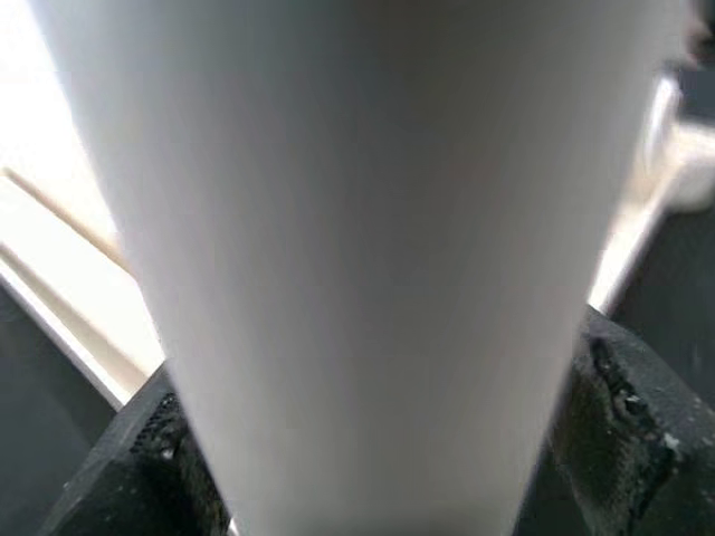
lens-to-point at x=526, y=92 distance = 3.7cm
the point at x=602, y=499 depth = 6.7cm
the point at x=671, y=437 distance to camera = 5.8cm
